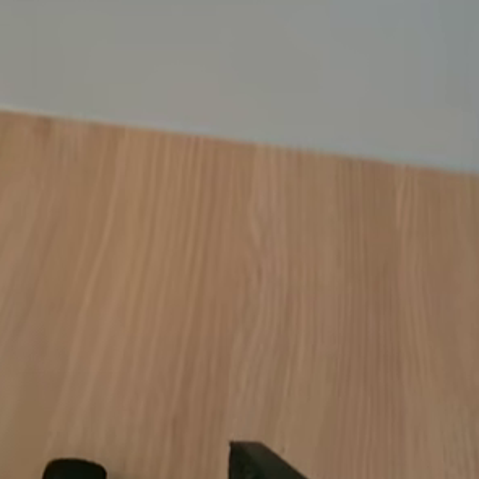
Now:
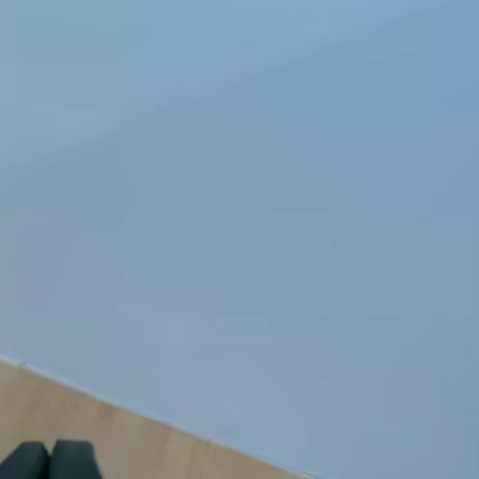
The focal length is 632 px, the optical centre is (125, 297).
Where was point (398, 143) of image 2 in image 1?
out of view
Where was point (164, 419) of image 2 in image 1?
[110, 120]
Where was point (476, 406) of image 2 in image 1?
[468, 0]
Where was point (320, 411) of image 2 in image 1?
[281, 60]
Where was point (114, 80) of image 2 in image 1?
out of view
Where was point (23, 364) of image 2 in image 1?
out of view
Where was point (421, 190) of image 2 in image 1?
out of view
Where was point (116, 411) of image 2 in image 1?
[54, 124]
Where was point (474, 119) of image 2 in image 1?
out of view
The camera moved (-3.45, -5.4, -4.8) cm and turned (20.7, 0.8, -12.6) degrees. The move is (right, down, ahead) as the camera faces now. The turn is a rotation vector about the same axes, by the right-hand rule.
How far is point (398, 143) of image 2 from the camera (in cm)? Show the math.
In image 1: out of view, so can't triangulate
Depth ≈ 29.2 cm
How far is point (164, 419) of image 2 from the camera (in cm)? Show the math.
In image 1: (110, 120)
Lens distortion: small
With the camera's turn undone = (110, 120) rotated by (-20.7, -0.8, 12.6) degrees = (115, 351)
Parallax in y = 351 − 419 = -68 px
Pixels from centre = 351 − 297 = 54 px
Depth = (focal length × move down − pixels from centre × move ahead) ÷ parallax = (632 × (-5.4) − 54 × (-4.8)) ÷ (-68) = (-3412.8 − (-259.2)) ÷ (-68) = -3153.6 ÷ (-68) = 46.4 cm
